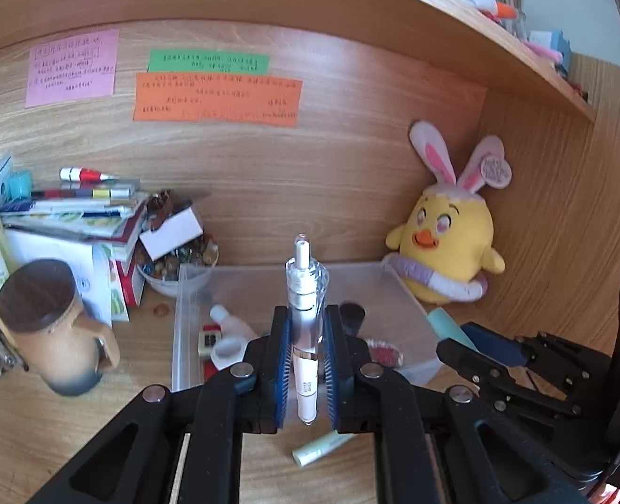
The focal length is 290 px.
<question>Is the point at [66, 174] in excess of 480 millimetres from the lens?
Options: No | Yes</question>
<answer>No</answer>
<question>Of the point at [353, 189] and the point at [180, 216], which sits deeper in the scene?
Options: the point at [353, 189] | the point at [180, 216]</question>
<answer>the point at [353, 189]</answer>
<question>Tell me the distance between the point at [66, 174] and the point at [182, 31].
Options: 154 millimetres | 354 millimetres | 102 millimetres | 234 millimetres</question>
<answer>234 millimetres</answer>
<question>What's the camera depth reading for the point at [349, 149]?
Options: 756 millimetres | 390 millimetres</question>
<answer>390 millimetres</answer>
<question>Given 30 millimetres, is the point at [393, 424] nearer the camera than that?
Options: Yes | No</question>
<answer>No</answer>
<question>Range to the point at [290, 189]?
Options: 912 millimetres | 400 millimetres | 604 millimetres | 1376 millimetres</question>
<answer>400 millimetres</answer>
